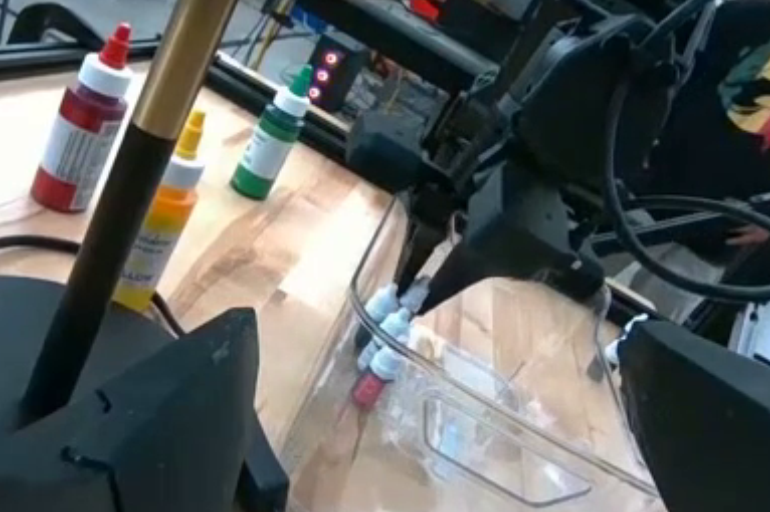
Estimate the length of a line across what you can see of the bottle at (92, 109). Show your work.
Physical size ≈ 12.7 cm
Endpoints: (53, 210), (126, 23)
Size in pixels = sqrt((126 - 53)^2 + (210 - 23)^2) = 201 px
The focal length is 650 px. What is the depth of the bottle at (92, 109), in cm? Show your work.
Depth = focal length * physical size / size in pixels = 650 * 12.7 / 201 = 41.1 cm
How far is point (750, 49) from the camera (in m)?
1.458
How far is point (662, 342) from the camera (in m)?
0.094
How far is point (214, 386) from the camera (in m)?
0.083
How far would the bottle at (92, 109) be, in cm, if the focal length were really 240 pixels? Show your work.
Depth = focal length * physical size / size in pixels = 240 * 12.7 / 201 = 15.2 cm
